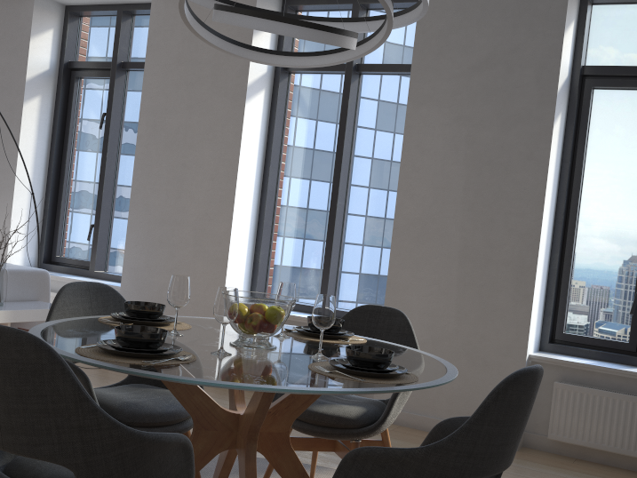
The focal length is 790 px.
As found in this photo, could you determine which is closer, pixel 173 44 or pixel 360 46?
pixel 360 46

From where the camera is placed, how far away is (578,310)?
202 inches

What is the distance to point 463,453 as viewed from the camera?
211 centimetres

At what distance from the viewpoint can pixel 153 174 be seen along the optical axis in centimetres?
631

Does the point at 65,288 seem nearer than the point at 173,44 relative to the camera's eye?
Yes

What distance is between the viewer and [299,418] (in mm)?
3335

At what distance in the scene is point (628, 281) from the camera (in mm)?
4991

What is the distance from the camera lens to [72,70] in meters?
7.38

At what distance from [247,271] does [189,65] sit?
1.65m

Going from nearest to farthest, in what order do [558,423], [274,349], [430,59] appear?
1. [274,349]
2. [558,423]
3. [430,59]

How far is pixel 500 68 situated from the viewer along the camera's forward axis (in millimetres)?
4994

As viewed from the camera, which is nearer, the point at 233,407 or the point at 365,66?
the point at 233,407

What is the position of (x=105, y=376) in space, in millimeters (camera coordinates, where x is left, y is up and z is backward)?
(1548, -1000, -5829)

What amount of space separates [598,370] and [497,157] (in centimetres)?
146

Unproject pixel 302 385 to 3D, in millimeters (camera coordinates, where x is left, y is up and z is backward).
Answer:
(45, -413, -2224)

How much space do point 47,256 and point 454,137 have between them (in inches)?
162

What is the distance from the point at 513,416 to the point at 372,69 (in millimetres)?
4089

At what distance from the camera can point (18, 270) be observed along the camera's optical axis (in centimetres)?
566

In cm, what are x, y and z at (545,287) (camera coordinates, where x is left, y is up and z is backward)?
(-148, -32, -508)

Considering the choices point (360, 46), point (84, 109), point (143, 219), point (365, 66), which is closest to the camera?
point (360, 46)

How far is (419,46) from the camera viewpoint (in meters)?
5.27

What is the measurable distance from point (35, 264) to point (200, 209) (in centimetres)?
212

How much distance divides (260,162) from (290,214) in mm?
469
